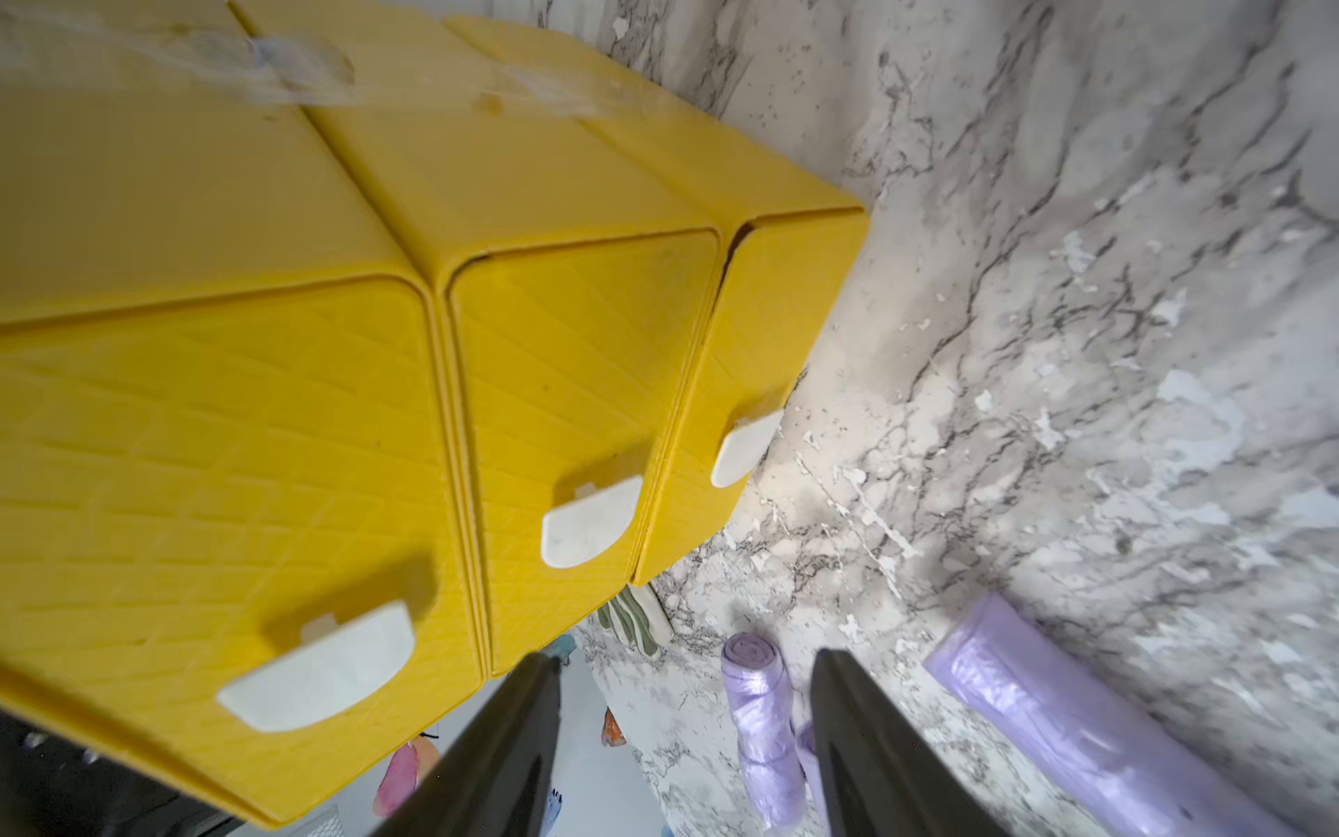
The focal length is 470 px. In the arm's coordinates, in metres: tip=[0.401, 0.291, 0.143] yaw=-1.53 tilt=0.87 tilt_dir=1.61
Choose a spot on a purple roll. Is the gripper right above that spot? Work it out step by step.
Purple roll: pixel (1109, 757)
Going straight down, the gripper lands at: (959, 450)
Offset right in the picture ~ 0.068 m
Offset up in the picture ~ -0.058 m
Picture right, in the arm's axes = (cos(yaw), sin(yaw)) = (cos(-1.53), sin(-1.53)) = (0.041, -0.999)
Picture up, in the arm's axes = (-sin(yaw), cos(yaw)) = (0.999, 0.041)
Move = offset right * picture right + offset up * picture up = 0.068 * (0.041, -0.999) + (-0.058) * (0.999, 0.041) = (-0.055, -0.070) m
Goal = tip + move = (0.401, 0.291) + (-0.055, -0.070) = (0.346, 0.221) m
Distance to move = sqrt((-0.055)**2 + (-0.070)**2) = 0.089 m
Lined up (within 0.02 m)? 0.089 >= 0.02, so no
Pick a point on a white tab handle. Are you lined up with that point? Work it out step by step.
White tab handle: pixel (300, 690)
Going straight down, the gripper lands at: (959, 450)
Offset right in the picture ~ -0.058 m
Offset up in the picture ~ -0.011 m
Picture right, in the arm's axes = (cos(yaw), sin(yaw)) = (cos(-1.53), sin(-1.53)) = (0.041, -0.999)
Picture up, in the arm's axes = (-sin(yaw), cos(yaw)) = (0.999, 0.041)
Move = offset right * picture right + offset up * picture up = -0.058 * (0.041, -0.999) + (-0.011) * (0.999, 0.041) = (-0.013, 0.057) m
Goal = tip + move = (0.401, 0.291) + (-0.013, 0.057) = (0.388, 0.348) m
Distance to move = sqrt((-0.013)**2 + 0.057**2) = 0.058 m
Lined up (within 0.02 m)? 0.058 >= 0.02, so no
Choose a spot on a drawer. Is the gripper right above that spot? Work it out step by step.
Drawer: pixel (574, 321)
Going straight down, the gripper lands at: (959, 450)
Offset right in the picture ~ -0.043 m
Offset up in the picture ~ 0.060 m
Picture right, in the arm's axes = (cos(yaw), sin(yaw)) = (cos(-1.53), sin(-1.53)) = (0.041, -0.999)
Picture up, in the arm's axes = (-sin(yaw), cos(yaw)) = (0.999, 0.041)
Move = offset right * picture right + offset up * picture up = -0.043 * (0.041, -0.999) + 0.060 * (0.999, 0.041) = (0.058, 0.045) m
Goal = tip + move = (0.401, 0.291) + (0.058, 0.045) = (0.459, 0.336) m
Distance to move = sqrt(0.058**2 + 0.045**2) = 0.073 m
Lined up (within 0.02 m)? 0.073 >= 0.02, so no
